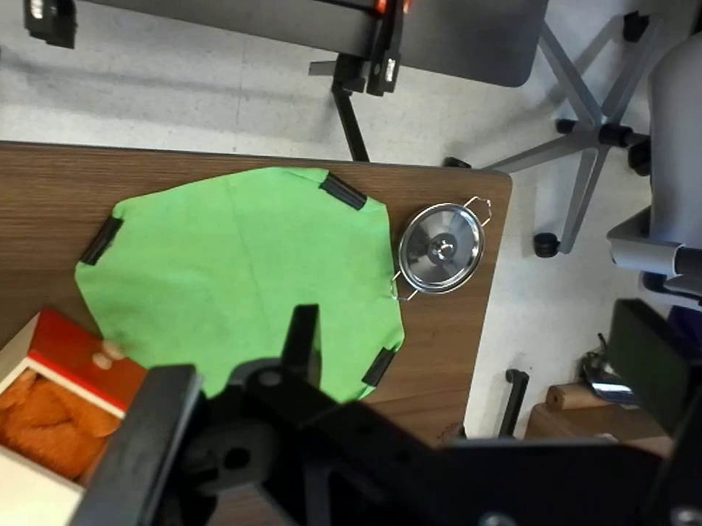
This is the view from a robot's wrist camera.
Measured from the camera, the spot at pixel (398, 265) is 59.4 cm away.
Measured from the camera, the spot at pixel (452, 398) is 68.1 cm away.
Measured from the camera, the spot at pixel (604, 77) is 144.8 cm away.
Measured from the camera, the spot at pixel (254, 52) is 115.8 cm away.
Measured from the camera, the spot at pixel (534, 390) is 179.9 cm away.
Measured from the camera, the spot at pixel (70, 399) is 45.4 cm away.
